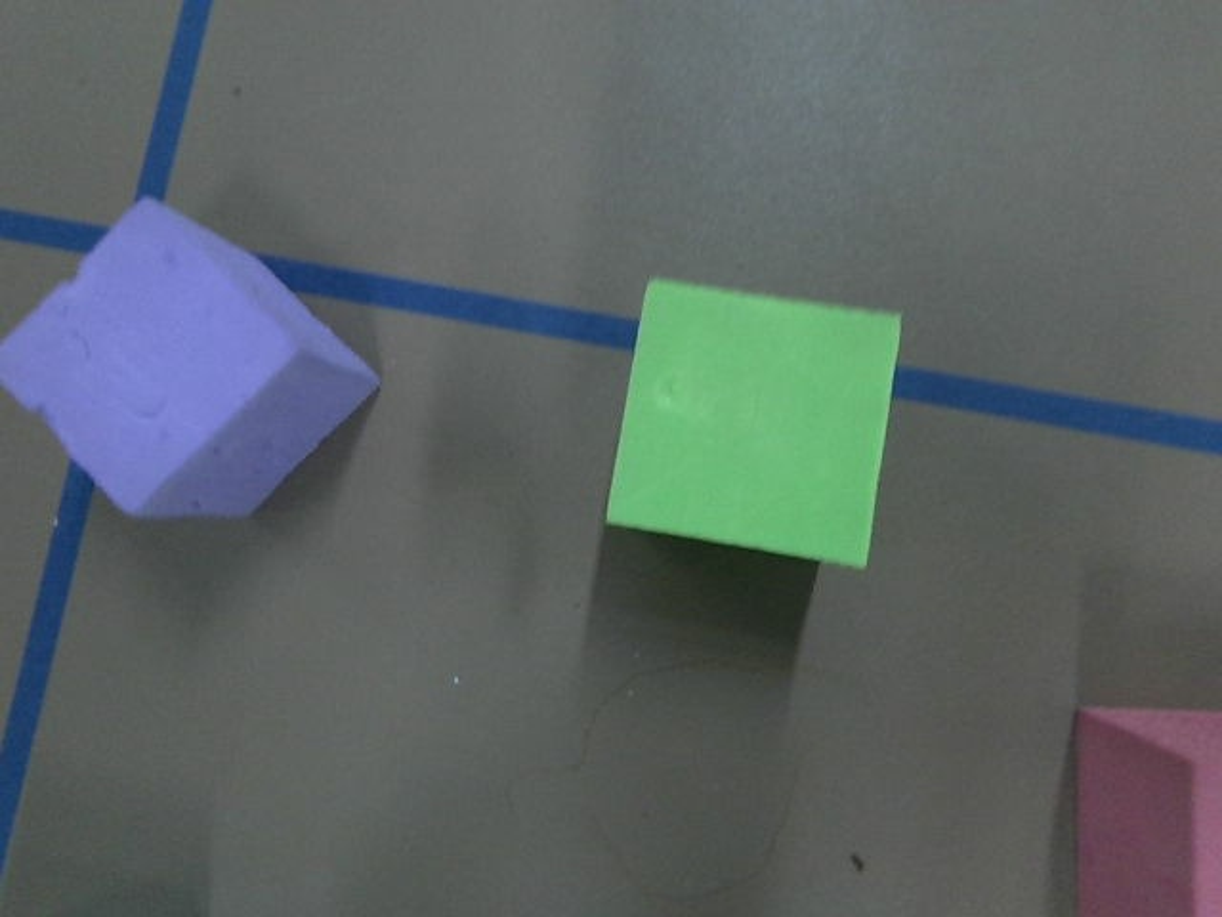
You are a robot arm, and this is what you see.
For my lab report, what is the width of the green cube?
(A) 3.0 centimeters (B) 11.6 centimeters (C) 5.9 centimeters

(C)

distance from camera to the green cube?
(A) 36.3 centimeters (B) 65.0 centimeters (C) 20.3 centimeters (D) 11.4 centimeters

(C)

